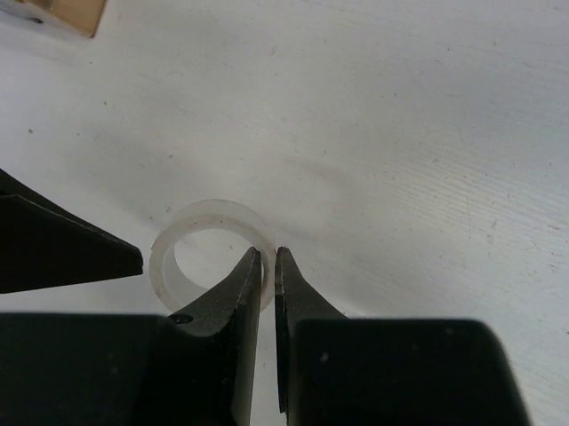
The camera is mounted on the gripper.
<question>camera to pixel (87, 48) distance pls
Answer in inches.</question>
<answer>~13.2 inches.</answer>
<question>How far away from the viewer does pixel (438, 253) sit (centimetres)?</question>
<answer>~21.3 centimetres.</answer>
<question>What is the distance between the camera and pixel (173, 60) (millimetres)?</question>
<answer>~296 millimetres.</answer>
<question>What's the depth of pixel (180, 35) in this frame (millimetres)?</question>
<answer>~294 millimetres.</answer>
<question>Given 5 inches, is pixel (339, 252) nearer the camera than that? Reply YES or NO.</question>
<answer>NO.</answer>
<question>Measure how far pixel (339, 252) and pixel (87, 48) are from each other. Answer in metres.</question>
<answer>~0.314 metres.</answer>
